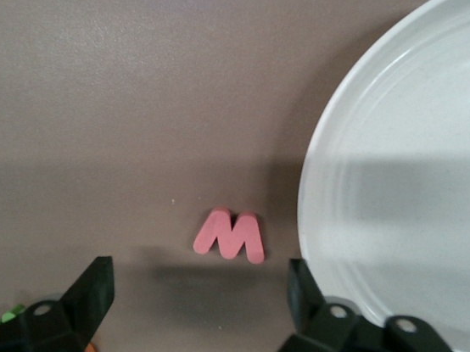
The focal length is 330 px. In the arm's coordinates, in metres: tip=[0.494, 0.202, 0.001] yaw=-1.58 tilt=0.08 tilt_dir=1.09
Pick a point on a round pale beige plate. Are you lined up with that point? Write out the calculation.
Round pale beige plate: pixel (393, 199)
Going straight down, the gripper lands at: (205, 262)
Offset right in the picture ≈ 0.092 m
Offset up in the picture ≈ 0.035 m
Picture right, in the arm's axes = (cos(yaw), sin(yaw)) = (cos(-1.58), sin(-1.58)) = (-0.009, -1.000)
Picture up, in the arm's axes = (-sin(yaw), cos(yaw)) = (1.000, -0.009)
Move = offset right * picture right + offset up * picture up = 0.092 * (-0.009, -1.000) + 0.035 * (1.000, -0.009) = (0.034, -0.092) m
Goal = tip + move = (0.494, 0.202) + (0.034, -0.092) = (0.528, 0.110) m
Distance to move = sqrt(0.034^2 + (-0.092)^2) = 0.098 m
Lined up (within 0.02 m)? 0.098 >= 0.02, so no
